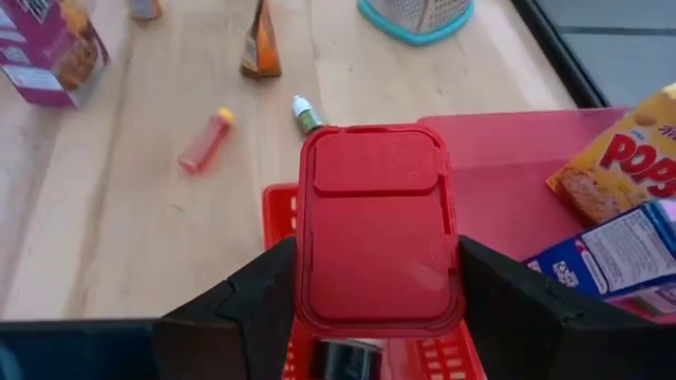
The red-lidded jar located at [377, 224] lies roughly 0.6in from the fingertips.
